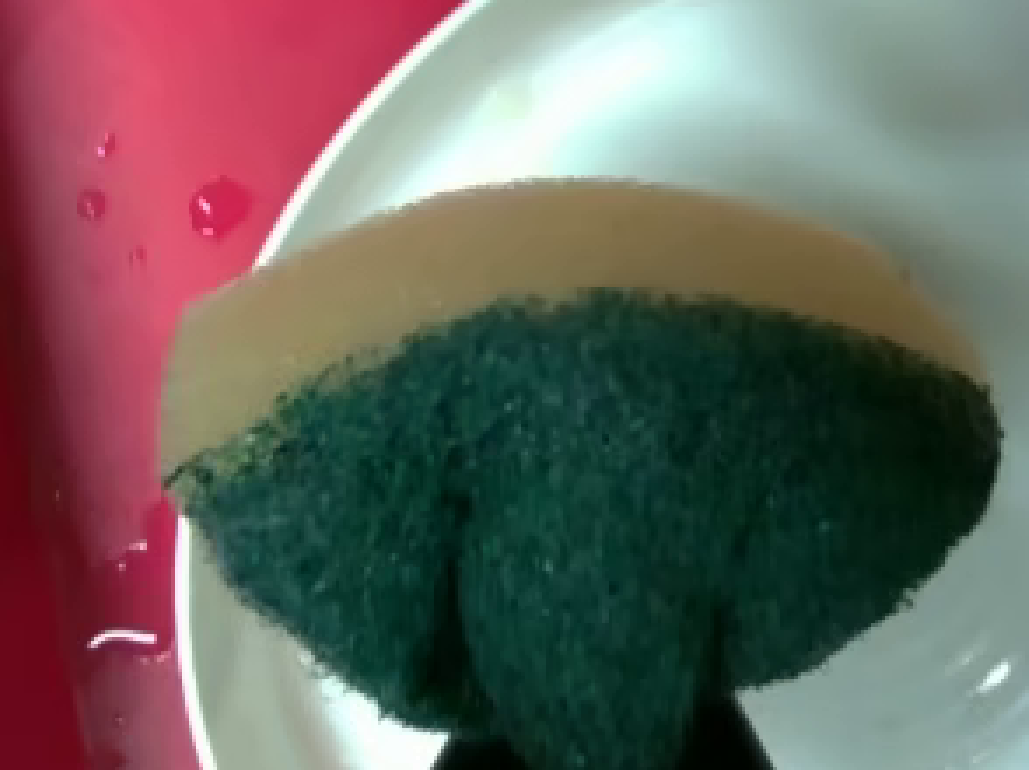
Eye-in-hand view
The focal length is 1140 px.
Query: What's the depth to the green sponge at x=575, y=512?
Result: The estimated depth of the green sponge at x=575, y=512 from the camera is 0.071 m.
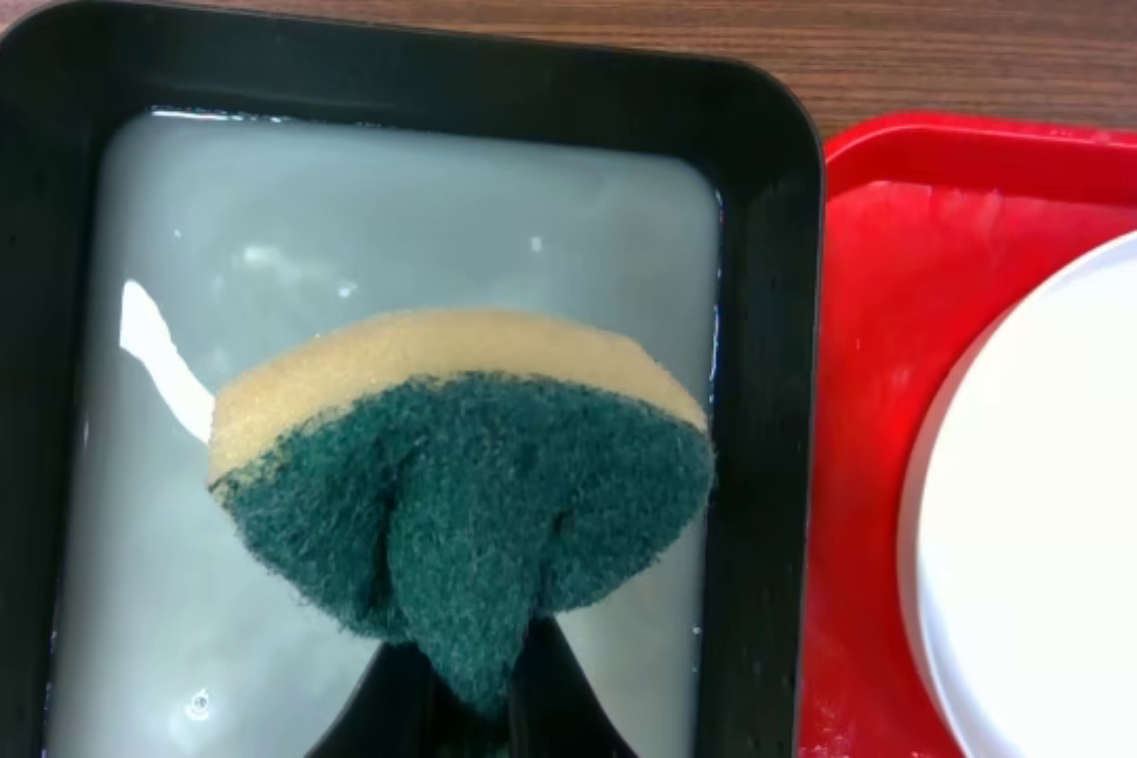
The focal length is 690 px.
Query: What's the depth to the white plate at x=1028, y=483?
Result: The estimated depth of the white plate at x=1028, y=483 from the camera is 0.195 m.
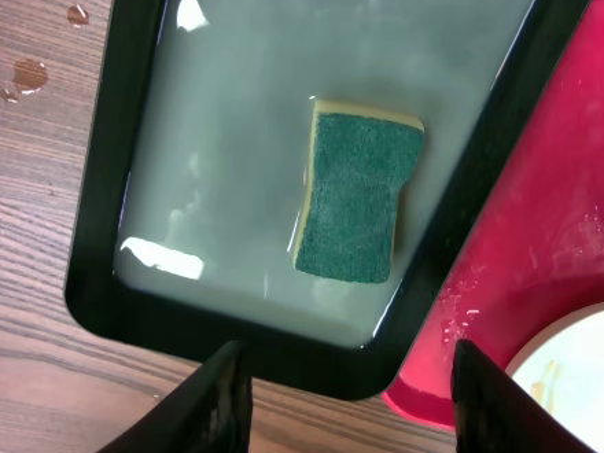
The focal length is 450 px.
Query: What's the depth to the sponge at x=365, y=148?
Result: The estimated depth of the sponge at x=365, y=148 from the camera is 0.217 m.
